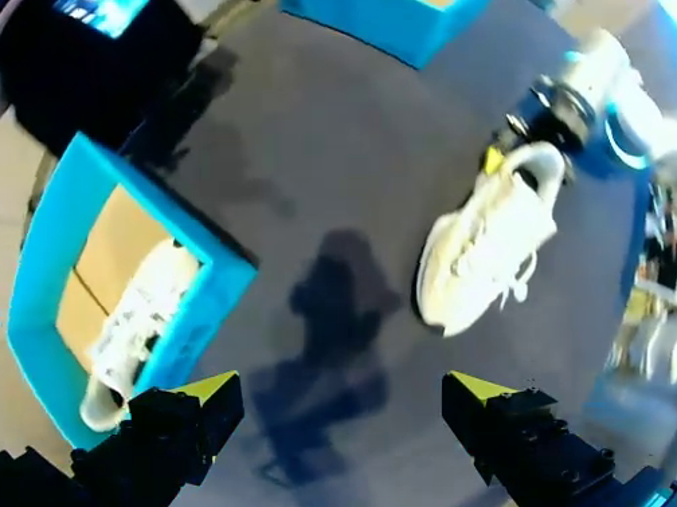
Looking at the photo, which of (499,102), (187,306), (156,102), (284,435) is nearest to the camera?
(187,306)

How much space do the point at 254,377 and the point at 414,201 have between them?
32.1cm

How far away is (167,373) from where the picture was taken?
250 millimetres

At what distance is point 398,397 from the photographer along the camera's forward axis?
0.347 meters

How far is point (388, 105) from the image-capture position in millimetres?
384

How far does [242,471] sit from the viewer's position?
0.327 m

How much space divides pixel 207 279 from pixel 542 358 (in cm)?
49.0

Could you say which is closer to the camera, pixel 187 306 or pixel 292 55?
pixel 187 306

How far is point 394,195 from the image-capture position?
1.219 ft

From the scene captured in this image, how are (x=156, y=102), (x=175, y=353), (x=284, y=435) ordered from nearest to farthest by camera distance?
(x=175, y=353), (x=284, y=435), (x=156, y=102)

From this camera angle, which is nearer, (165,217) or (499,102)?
(165,217)

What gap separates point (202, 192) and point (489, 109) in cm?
47.8

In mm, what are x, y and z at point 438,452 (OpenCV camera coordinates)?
(154, 305, 339)

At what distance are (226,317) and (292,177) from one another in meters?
0.206

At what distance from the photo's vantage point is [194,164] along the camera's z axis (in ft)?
1.207

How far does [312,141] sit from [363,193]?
104mm

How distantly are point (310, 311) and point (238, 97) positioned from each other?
1.132 ft

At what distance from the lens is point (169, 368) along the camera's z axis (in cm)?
25.0

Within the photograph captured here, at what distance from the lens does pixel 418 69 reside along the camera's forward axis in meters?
0.390

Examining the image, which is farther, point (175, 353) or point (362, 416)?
point (362, 416)

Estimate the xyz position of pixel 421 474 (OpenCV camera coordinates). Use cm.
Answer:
(12.9, 34.7, 33.4)

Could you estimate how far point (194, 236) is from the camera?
9.72 inches

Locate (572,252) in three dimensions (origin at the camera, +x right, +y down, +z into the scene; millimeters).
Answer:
(411, -8, 374)
